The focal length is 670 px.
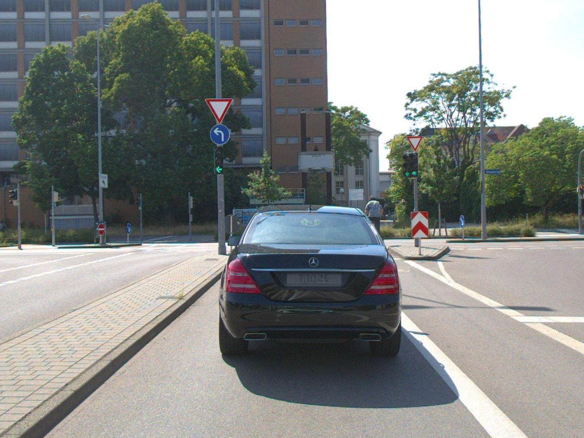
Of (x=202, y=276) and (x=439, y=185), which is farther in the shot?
(x=439, y=185)

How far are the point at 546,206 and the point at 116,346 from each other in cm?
5099

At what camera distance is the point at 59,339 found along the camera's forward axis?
7.24 m

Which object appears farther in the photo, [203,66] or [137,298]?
[203,66]

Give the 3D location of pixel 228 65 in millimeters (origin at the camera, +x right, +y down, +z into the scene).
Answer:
(-5950, -13697, 62579)

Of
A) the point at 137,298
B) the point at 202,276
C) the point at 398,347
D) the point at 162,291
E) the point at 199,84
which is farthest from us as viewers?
the point at 199,84

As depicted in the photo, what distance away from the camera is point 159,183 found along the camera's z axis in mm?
57758

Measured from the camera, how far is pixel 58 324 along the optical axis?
26.5 feet

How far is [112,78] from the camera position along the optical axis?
2292 inches

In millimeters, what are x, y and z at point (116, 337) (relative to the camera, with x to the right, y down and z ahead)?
(-1909, 1224, 7344)

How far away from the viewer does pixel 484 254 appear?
68.8 ft

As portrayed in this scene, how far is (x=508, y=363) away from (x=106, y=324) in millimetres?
4655

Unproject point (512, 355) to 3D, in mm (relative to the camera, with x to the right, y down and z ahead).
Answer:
(2292, 1354, 6903)

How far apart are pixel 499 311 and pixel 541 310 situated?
2.14ft

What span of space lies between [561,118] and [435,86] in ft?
68.7

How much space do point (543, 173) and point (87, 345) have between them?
4609cm

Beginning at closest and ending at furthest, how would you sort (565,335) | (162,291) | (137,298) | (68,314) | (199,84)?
(565,335), (68,314), (137,298), (162,291), (199,84)

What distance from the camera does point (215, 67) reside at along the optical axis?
62.5 m

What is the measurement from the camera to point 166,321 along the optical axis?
8434mm

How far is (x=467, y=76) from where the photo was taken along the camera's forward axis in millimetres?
71200

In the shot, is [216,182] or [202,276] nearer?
[202,276]

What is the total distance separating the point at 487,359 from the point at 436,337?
3.80 feet

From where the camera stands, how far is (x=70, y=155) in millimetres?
56760
